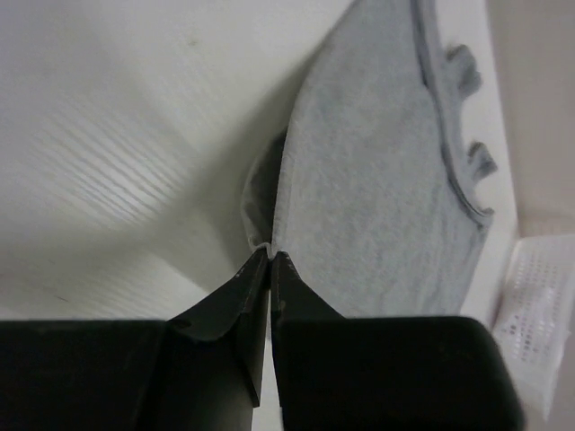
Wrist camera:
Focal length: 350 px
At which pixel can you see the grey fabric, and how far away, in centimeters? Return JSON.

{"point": [377, 180], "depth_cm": 27.7}

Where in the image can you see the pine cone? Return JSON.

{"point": null}

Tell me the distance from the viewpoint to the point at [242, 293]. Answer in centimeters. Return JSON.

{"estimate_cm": 9.6}

